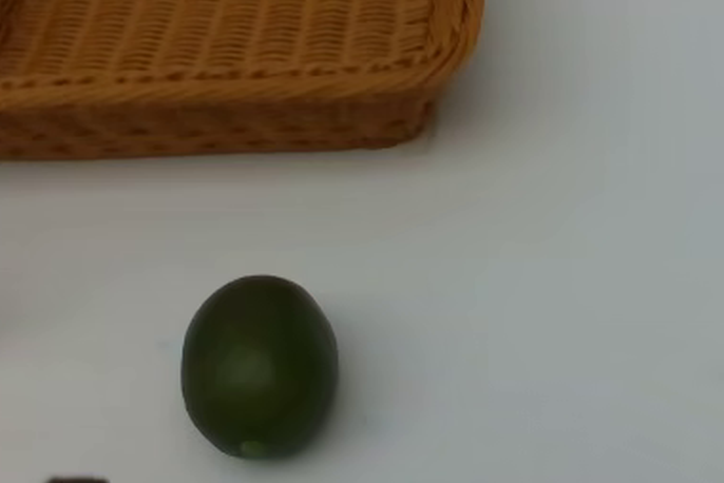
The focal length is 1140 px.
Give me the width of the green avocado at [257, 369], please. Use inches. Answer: To fit around the green avocado at [257, 369], the fingers should spread 2.2 in.
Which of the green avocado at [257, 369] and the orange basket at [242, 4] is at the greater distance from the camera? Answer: Comparing the green avocado at [257, 369] with the orange basket at [242, 4], the object at greater depth is the orange basket.
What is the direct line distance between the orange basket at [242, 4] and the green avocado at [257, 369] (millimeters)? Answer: Taking depth into account, the orange basket at [242, 4] and the green avocado at [257, 369] are 297 mm apart.
